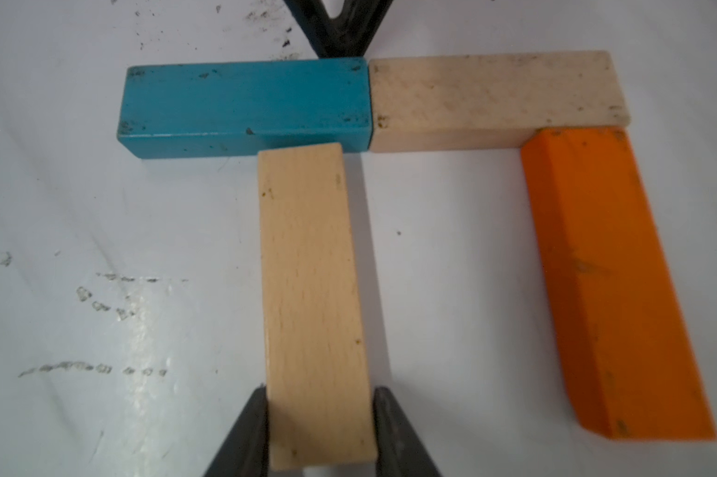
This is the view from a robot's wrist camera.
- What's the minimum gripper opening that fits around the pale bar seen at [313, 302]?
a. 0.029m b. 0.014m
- a
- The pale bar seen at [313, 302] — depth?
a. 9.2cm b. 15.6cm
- a
